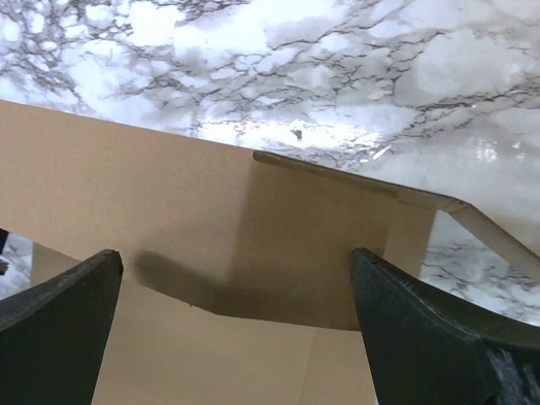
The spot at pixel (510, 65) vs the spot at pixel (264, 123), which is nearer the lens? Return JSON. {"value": "spot at pixel (510, 65)"}
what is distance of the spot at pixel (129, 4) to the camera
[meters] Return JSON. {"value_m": 0.377}
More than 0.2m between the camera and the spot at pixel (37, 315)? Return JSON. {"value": false}
